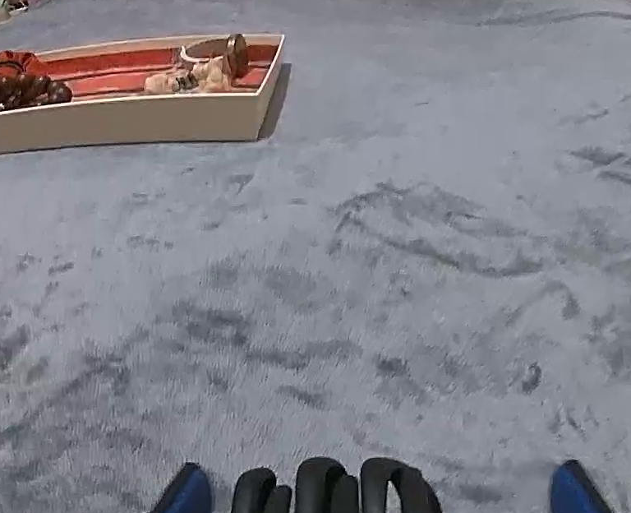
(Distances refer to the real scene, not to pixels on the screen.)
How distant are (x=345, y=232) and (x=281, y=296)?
0.052 meters

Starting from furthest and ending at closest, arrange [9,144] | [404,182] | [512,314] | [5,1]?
[5,1] > [9,144] > [404,182] > [512,314]

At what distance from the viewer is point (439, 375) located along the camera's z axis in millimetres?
174

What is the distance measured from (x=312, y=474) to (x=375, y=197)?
183 millimetres

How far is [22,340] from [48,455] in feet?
0.198

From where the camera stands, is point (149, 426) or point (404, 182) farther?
point (404, 182)

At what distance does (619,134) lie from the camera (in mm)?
320

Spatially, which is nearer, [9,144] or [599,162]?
[599,162]

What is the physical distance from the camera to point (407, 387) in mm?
169

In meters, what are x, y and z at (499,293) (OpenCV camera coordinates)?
(0.079, 0.015, 0.210)

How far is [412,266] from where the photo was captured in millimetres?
220

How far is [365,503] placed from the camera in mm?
92

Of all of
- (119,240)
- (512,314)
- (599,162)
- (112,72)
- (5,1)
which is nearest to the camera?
(512,314)

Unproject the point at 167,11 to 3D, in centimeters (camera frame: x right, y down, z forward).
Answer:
(-31.5, -51.3, 93.9)

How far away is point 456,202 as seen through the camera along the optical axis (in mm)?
264

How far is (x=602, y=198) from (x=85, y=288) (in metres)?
0.282

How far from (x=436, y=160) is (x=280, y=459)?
215 millimetres

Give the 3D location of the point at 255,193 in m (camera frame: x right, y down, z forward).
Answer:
(-0.032, -0.034, 0.268)

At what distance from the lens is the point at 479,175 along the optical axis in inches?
11.46

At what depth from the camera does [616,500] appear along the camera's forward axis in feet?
0.407

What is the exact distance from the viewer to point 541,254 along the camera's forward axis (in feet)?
0.764

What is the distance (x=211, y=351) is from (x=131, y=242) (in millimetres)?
84
